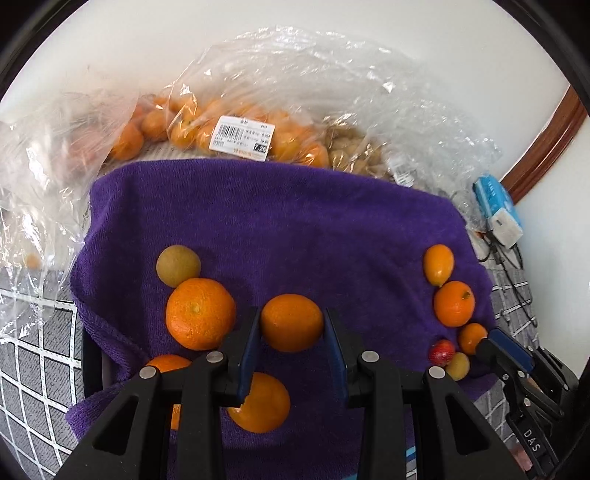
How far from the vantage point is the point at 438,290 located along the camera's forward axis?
17.5 cm

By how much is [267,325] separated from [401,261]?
143 millimetres

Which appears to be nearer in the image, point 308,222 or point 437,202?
point 308,222

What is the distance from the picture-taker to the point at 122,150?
0.155 metres

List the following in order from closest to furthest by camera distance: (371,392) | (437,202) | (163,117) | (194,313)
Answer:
(371,392)
(194,313)
(163,117)
(437,202)

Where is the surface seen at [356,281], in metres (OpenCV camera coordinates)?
(0.050, 0.019, 0.169)

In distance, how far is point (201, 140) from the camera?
184 millimetres

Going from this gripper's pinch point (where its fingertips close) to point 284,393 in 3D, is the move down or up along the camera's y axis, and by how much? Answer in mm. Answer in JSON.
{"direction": "down", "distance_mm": 35}

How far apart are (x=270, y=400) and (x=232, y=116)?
226 mm

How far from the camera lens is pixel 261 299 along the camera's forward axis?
14.3 centimetres

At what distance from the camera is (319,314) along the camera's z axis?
0.111 metres

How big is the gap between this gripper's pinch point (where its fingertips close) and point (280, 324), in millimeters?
28

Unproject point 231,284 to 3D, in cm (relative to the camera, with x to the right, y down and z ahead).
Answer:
(-3.9, 1.8, 14.2)

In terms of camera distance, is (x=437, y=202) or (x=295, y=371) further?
(x=437, y=202)

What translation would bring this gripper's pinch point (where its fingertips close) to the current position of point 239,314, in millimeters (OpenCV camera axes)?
(-32, 1, 3)

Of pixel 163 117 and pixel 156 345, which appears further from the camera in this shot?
pixel 163 117

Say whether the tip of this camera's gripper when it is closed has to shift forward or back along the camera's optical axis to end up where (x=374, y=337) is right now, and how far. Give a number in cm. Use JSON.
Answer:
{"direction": "forward", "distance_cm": 2.0}

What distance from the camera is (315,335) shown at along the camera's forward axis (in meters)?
0.107

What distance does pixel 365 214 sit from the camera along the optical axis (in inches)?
7.83

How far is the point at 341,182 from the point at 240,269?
0.352 ft

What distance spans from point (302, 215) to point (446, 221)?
0.169 metres

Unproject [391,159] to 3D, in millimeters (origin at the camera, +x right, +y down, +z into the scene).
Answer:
(108, -105, 212)

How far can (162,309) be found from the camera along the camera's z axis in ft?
0.401

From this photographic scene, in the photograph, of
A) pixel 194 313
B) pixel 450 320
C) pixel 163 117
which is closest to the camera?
pixel 194 313

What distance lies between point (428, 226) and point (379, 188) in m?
0.081

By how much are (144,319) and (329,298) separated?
124 mm

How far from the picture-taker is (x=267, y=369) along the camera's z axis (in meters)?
0.124
